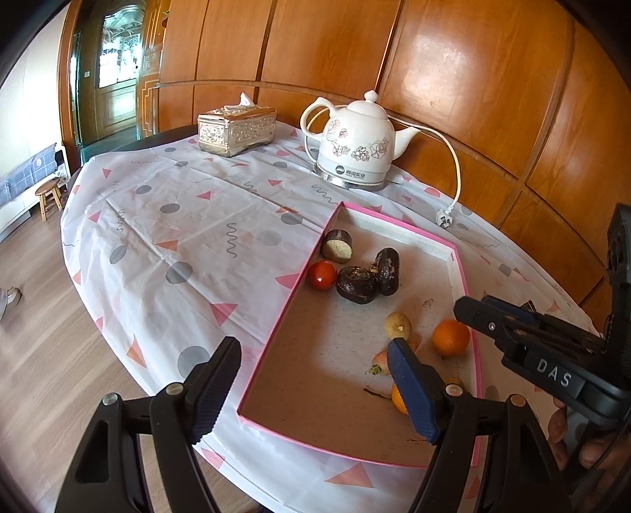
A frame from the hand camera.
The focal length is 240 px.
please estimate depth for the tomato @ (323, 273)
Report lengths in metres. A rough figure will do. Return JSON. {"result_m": 0.23}
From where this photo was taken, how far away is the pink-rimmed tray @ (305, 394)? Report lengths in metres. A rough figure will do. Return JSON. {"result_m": 0.17}
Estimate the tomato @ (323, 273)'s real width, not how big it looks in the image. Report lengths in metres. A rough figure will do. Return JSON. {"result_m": 0.03}
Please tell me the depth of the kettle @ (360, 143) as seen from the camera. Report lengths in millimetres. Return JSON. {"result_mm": 378}
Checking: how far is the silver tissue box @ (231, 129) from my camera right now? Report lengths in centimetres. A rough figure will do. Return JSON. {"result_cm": 42}
